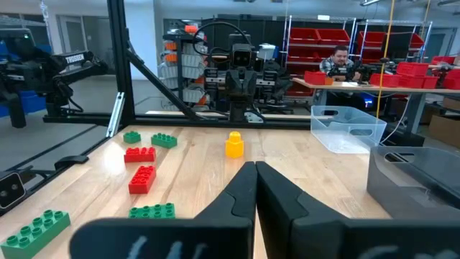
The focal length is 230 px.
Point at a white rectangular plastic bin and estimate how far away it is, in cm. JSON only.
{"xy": [347, 129], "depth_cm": 57.7}
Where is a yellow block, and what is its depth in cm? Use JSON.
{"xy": [233, 143], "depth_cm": 54.4}
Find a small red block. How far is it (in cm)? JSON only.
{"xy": [144, 176], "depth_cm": 42.0}
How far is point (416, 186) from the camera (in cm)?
44.7
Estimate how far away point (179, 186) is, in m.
0.428
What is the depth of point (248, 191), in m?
0.073
